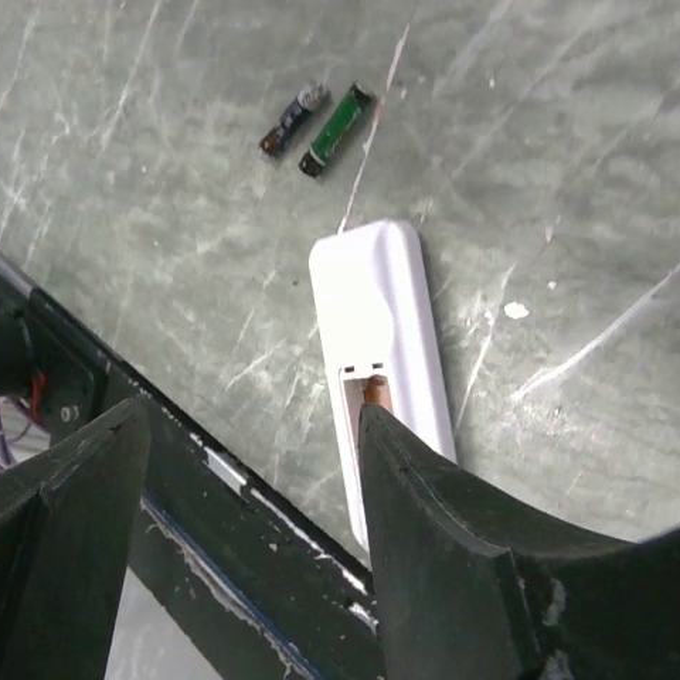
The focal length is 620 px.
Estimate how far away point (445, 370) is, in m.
0.241
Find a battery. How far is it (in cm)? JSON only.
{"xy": [357, 99], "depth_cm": 25.0}
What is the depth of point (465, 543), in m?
0.066
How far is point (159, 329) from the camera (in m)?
0.366
